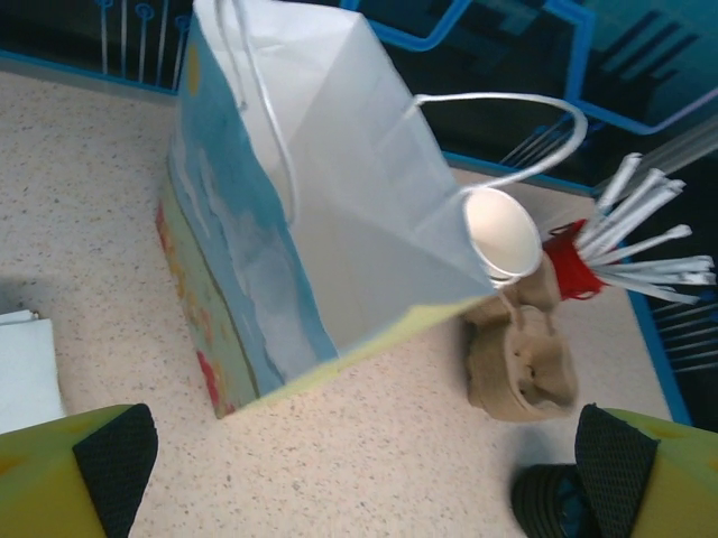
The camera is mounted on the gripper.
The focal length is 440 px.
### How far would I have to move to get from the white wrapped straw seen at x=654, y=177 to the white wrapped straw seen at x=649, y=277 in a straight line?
Roughly 13.4 cm

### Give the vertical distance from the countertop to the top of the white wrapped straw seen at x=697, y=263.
Roughly 20.0 cm

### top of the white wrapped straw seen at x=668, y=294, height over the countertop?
Roughly 18.0 cm

